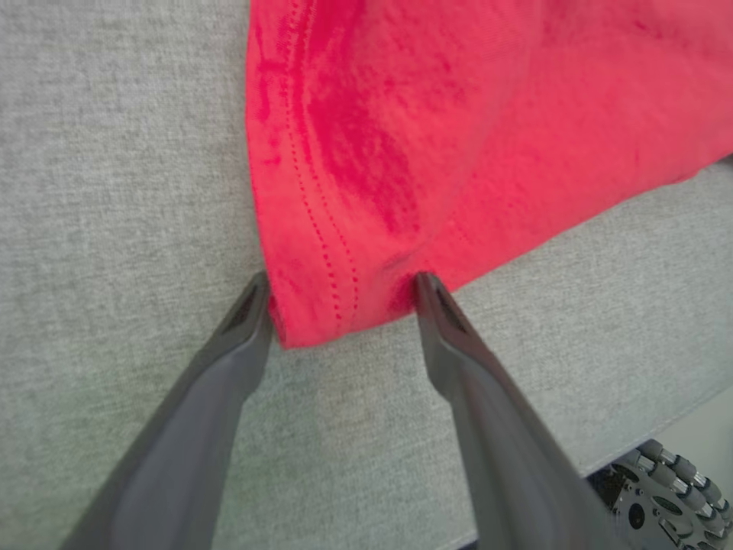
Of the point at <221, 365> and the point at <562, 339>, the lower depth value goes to the point at <221, 365>.
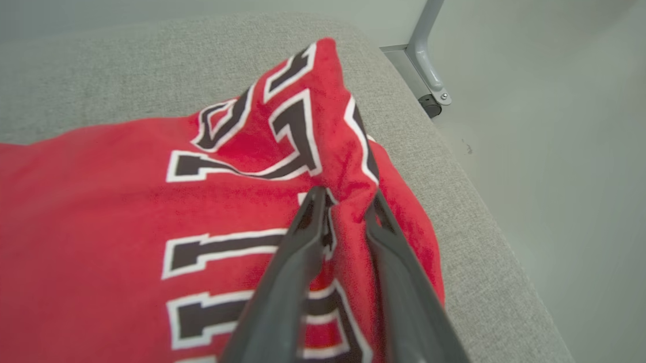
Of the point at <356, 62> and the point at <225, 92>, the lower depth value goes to the point at <225, 92>.
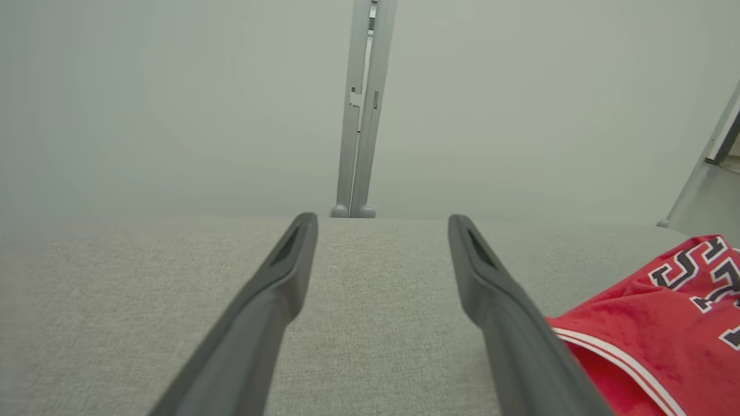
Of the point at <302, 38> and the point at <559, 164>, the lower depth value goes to the point at <302, 38>.
